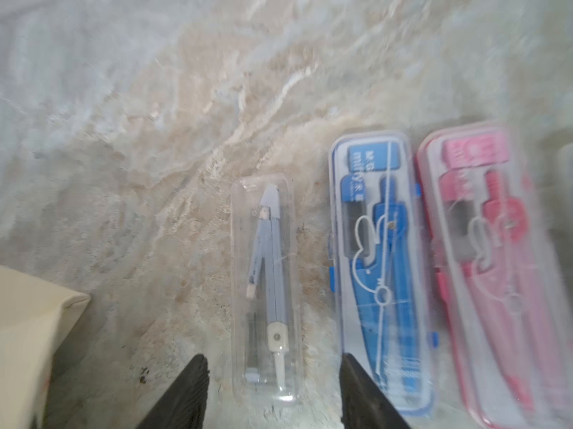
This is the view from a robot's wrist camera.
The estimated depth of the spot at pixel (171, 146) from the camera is 21.3 centimeters.
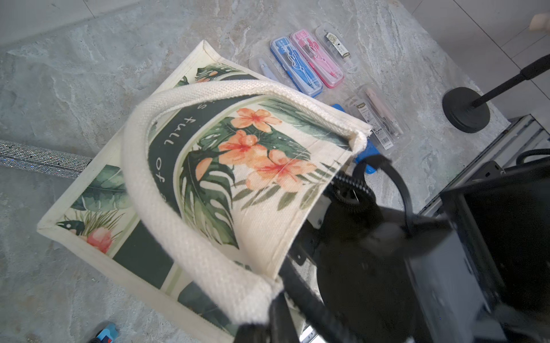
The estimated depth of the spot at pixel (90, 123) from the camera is 34.7 centimeters.
